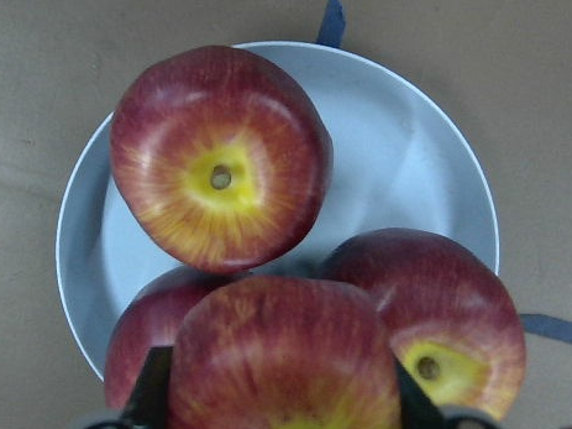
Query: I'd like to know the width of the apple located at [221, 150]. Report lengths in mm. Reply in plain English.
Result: For the apple located at [221, 150], the width is 68 mm.
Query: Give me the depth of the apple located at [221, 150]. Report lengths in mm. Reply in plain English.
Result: The apple located at [221, 150] appears at a camera distance of 179 mm.
